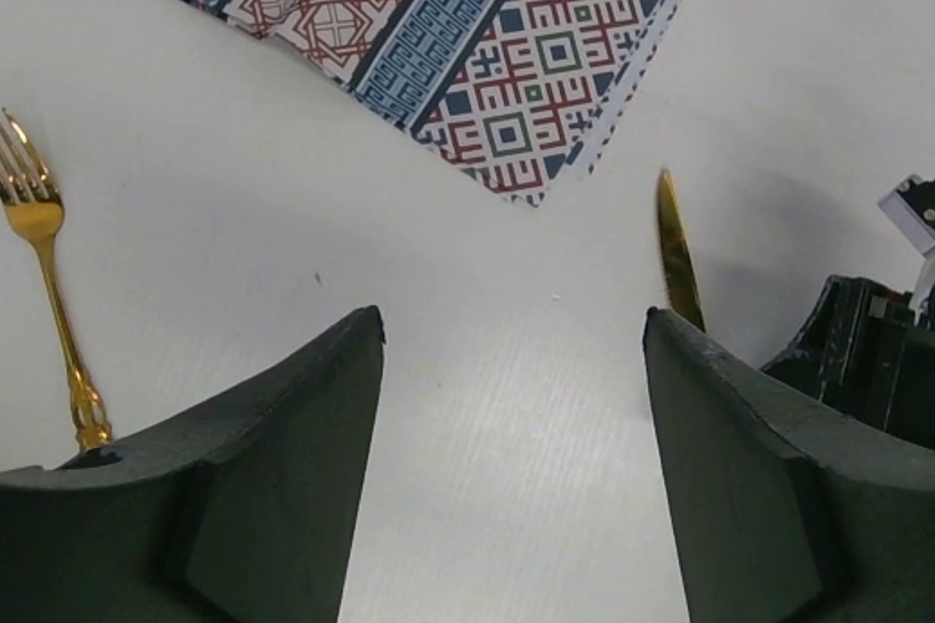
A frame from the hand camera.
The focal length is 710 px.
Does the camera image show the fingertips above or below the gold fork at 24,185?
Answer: Below.
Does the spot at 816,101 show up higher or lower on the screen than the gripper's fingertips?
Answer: Higher.
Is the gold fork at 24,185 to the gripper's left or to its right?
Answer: Left.
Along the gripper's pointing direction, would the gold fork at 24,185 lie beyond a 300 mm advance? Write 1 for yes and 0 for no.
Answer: 0
